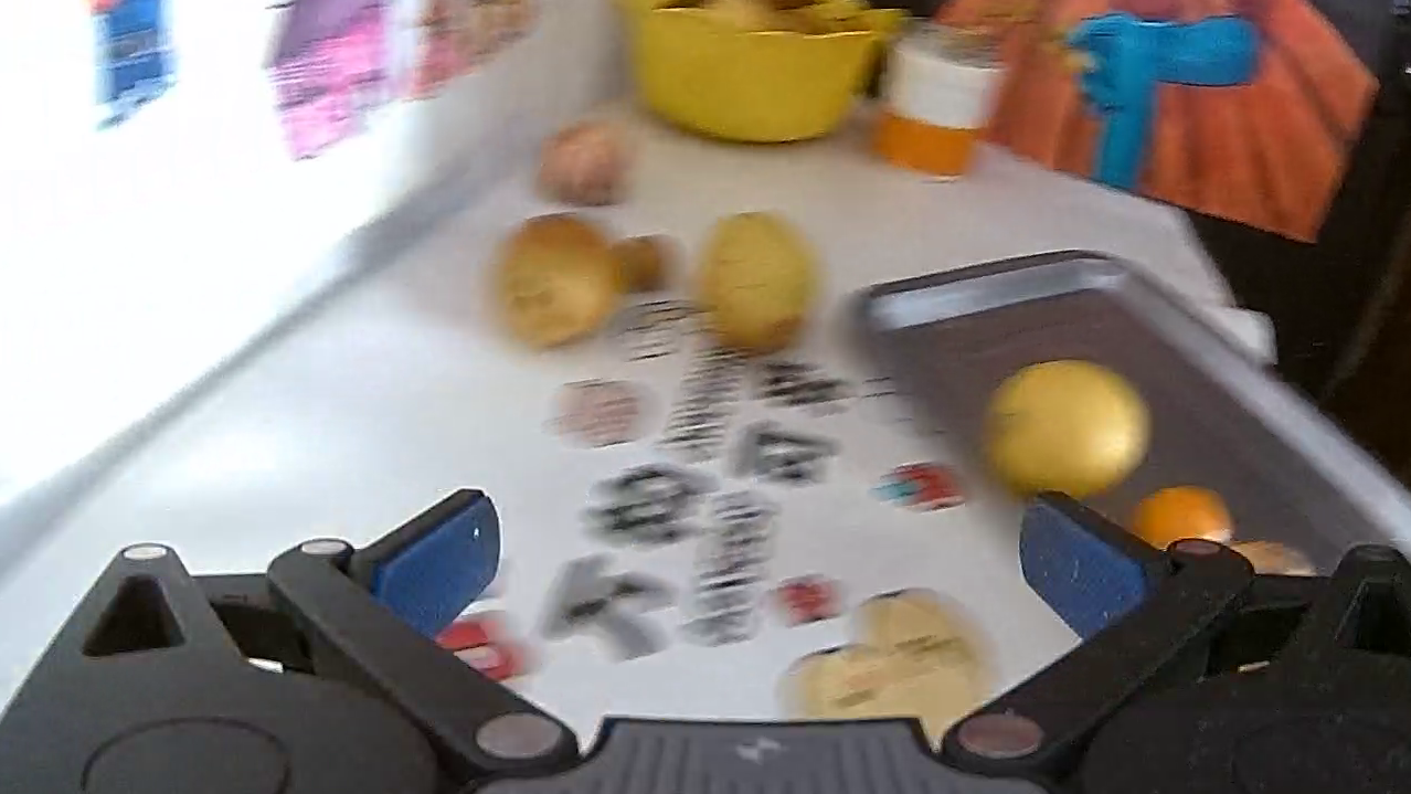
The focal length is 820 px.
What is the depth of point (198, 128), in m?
0.220
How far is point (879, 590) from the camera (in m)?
0.253
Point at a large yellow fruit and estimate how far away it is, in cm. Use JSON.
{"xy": [1069, 430], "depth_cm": 27.8}
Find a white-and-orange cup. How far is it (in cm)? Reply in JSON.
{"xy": [936, 109], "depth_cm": 55.2}
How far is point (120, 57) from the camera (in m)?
0.178
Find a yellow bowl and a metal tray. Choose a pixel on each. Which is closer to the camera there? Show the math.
Yellow bowl: at (749, 65), depth ≈ 51.1 cm
Metal tray: at (1295, 408), depth ≈ 34.6 cm
Depths: 34.6 < 51.1
Closer: metal tray
